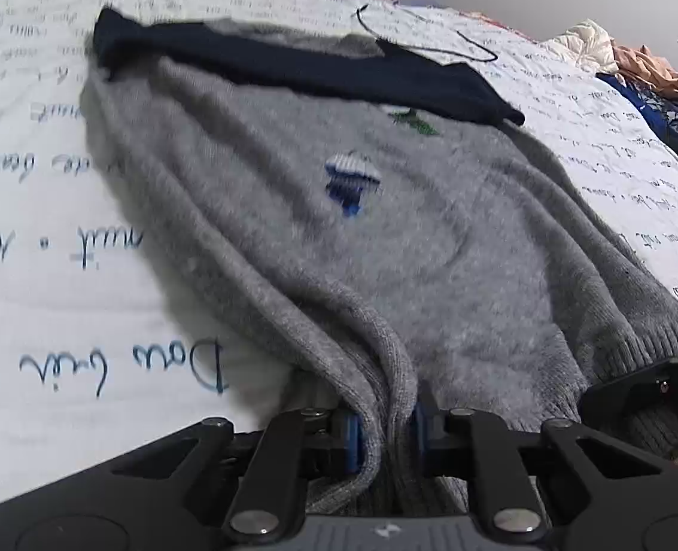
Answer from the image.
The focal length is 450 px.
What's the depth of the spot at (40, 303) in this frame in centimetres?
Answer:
15.0
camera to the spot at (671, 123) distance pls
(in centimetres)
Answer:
88.1
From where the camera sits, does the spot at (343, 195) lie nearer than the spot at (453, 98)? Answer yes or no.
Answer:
yes
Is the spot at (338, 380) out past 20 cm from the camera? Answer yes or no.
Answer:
no
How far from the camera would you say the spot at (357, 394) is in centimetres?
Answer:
13.1
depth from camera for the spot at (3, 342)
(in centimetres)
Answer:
13.3
